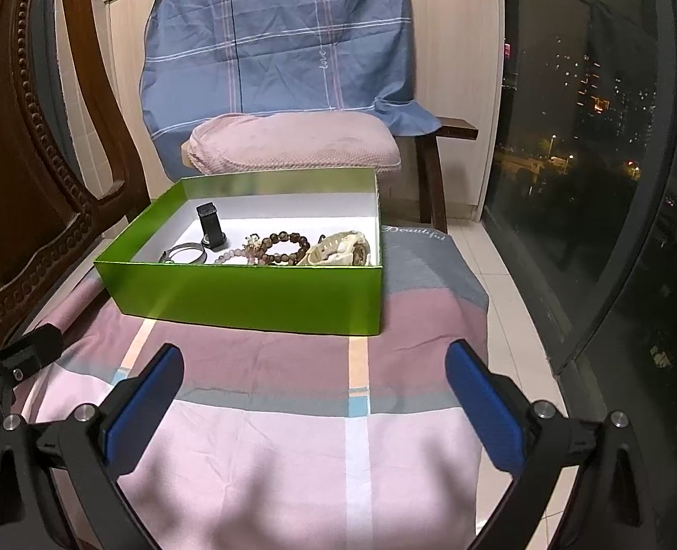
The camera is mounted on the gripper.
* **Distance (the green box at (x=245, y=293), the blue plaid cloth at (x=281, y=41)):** 0.976 m.
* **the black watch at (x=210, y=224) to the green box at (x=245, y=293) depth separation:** 0.108 m.
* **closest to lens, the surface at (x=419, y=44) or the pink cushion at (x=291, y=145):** The pink cushion at (x=291, y=145).
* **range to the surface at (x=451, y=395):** 0.211 m.
